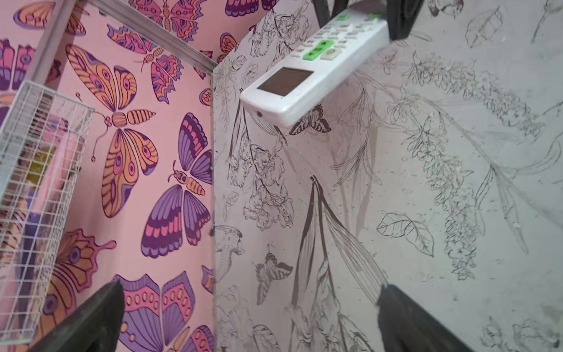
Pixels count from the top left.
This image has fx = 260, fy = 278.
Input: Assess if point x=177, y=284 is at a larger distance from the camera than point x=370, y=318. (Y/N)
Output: Y.
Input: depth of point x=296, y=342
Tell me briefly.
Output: Roughly 16.4 inches from the viewpoint.
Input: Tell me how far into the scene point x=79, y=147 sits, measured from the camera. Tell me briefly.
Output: That's 12.3 inches.
